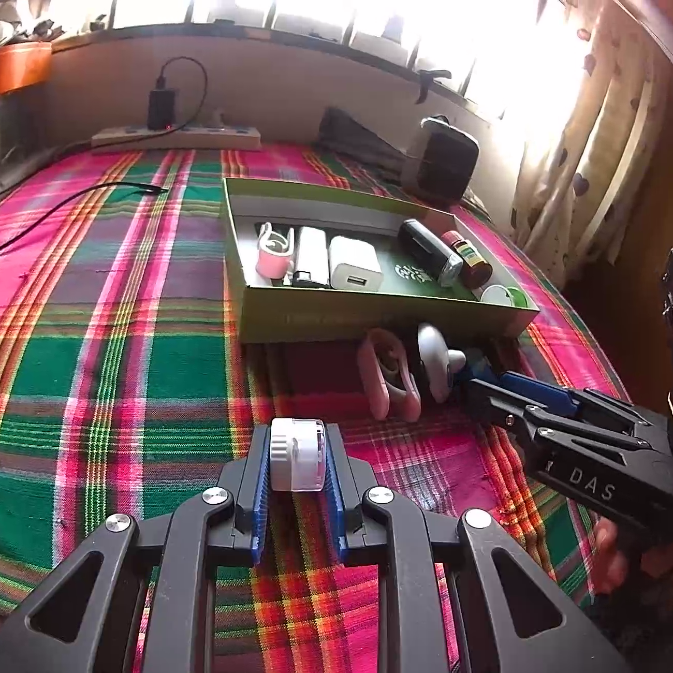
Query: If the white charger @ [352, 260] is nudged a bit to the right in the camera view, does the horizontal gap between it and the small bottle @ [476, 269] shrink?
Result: yes
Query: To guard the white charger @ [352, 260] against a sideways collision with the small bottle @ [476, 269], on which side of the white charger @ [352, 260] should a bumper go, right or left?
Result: right
